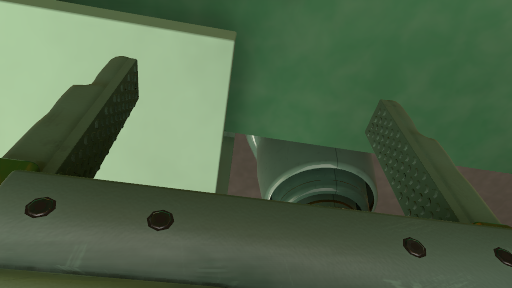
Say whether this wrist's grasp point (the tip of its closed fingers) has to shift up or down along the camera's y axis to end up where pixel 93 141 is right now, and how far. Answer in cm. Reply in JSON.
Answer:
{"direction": "down", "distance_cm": 2.1}

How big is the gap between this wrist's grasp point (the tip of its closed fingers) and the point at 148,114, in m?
0.262

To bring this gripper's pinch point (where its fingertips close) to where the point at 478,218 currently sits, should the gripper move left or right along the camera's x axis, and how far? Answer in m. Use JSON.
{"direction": "right", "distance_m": 0.063}

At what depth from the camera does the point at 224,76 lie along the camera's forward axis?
13.68 inches

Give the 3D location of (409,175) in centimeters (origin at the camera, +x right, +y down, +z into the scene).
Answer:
(5.8, 1.2, 12.1)

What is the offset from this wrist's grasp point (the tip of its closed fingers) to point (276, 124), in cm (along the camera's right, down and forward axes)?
(2.9, -0.8, 32.8)

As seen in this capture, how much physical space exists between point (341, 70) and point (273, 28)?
4.18 inches

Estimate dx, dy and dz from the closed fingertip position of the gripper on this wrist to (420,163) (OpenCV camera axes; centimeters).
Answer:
(5.7, 2.8, -3.6)

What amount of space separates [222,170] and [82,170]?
0.639 m

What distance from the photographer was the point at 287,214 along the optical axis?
0.066 m

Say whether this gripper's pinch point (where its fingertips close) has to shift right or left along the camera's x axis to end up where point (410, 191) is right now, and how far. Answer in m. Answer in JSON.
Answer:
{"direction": "right", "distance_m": 0.054}

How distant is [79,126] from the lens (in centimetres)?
9.6

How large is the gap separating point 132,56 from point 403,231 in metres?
0.331

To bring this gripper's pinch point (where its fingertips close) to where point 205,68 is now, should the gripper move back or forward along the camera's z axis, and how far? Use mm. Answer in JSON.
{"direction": "forward", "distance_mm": 191}

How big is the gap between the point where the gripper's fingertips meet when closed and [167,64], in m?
0.221

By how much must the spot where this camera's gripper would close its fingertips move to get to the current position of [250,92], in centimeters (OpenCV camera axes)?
(-1.0, -5.0, 29.7)

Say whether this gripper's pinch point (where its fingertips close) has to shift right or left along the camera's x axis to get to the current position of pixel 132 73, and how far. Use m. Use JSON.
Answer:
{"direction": "left", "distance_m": 0.053}

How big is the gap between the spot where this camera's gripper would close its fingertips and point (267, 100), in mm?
307

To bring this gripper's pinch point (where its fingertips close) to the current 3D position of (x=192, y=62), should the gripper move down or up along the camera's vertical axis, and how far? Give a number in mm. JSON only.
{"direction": "up", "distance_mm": 64}

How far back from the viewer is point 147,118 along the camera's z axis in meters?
0.382
